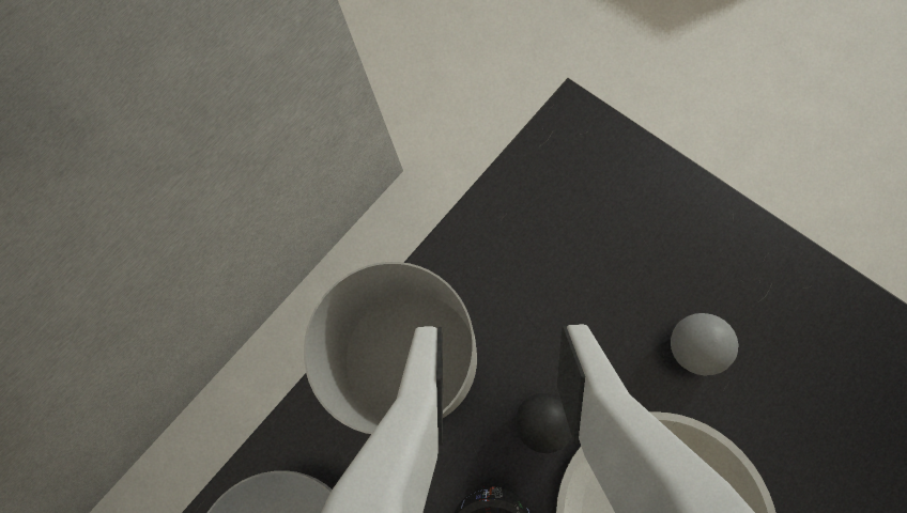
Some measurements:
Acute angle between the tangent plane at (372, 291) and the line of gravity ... 1 degree
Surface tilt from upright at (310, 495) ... 53 degrees
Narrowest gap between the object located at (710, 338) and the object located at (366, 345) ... 0.14 meters
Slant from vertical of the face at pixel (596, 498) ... 90 degrees
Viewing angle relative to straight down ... 16 degrees
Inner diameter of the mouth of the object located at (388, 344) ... 0.10 meters
